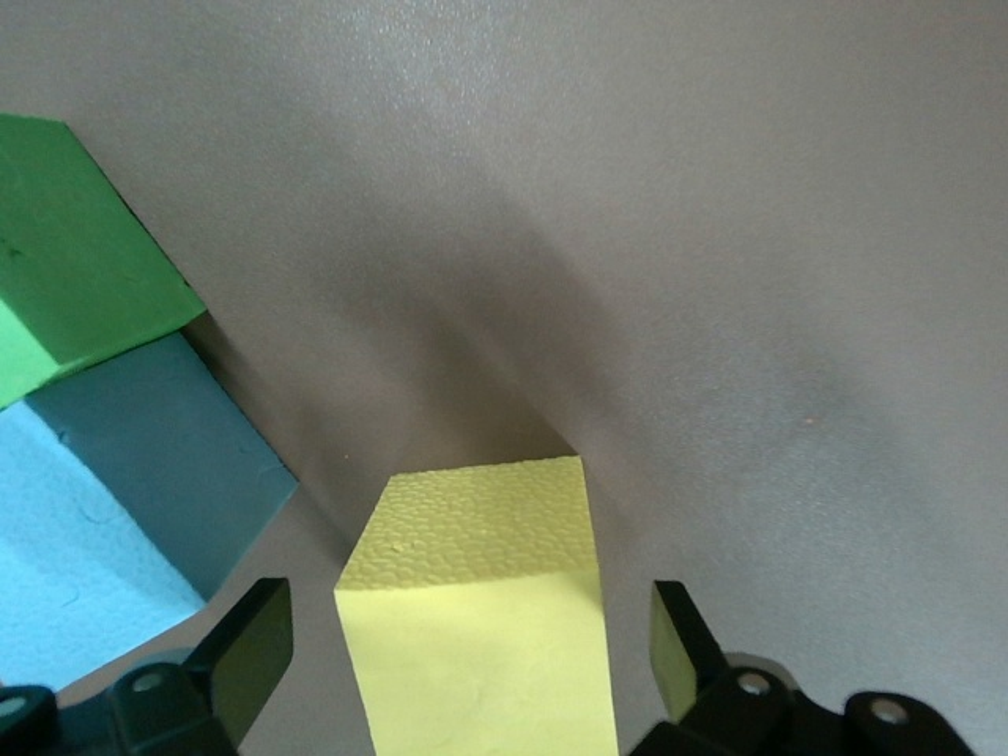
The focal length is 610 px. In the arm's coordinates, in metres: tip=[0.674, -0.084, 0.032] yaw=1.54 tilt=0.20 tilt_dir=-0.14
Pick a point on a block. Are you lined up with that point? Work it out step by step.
Block: at (470, 589)
Spot straight below the gripper: (470, 615)
Error right in the image ≈ 0.002 m
Error up in the image ≈ 0.024 m
Image right, in the arm's axes = (cos(yaw), sin(yaw)) = (cos(1.54), sin(1.54)) = (0.031, 1.000)
Image up, in the arm's axes = (-sin(yaw), cos(yaw)) = (-1.000, 0.031)
Move = error right × image right + error up × image up = 0.002 × (0.031, 1.000) + 0.024 × (-1.000, 0.031) = (-0.024, 0.003) m
Goal = tip + move = (0.674, -0.084) + (-0.024, 0.003) = (0.650, -0.081) m
Length of the move = √((-0.024)² + 0.003²) = 0.024 m
Lined up (within 0.02 m)? 0.024 ≥ 0.02, so no
